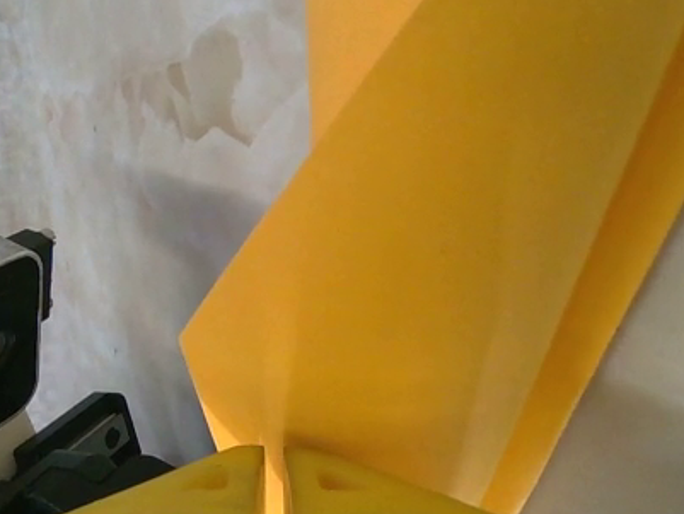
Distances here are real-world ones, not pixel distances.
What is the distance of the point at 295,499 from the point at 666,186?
0.178 ft

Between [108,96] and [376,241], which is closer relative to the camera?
[376,241]

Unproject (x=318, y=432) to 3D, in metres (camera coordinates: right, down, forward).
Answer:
(-0.003, 0.024, 0.093)

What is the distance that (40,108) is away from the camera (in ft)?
0.942

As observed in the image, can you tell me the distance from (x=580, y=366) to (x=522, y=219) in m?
0.022

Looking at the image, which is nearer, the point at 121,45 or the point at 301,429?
the point at 301,429

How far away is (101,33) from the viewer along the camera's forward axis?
215 mm

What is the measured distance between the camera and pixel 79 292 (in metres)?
0.277

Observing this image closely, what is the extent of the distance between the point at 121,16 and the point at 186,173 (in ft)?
0.204

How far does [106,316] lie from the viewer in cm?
25.1

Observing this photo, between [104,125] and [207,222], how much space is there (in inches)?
3.10

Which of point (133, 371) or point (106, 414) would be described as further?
point (133, 371)

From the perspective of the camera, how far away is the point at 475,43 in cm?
7.8

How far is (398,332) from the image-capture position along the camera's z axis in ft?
0.291

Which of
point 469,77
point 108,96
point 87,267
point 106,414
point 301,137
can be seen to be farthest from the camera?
point 87,267

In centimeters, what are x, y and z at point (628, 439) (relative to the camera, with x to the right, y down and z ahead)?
(3.6, 2.3, 8.9)

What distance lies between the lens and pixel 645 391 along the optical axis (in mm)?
87

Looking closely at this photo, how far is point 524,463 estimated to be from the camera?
10.0 cm

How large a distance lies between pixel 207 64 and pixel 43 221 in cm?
18.8

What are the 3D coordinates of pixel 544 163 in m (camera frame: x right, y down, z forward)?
(0.024, -0.011, 0.081)

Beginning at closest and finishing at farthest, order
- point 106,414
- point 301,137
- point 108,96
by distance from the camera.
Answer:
point 301,137
point 106,414
point 108,96

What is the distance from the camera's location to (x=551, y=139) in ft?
0.262

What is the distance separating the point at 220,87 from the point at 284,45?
2.8 cm
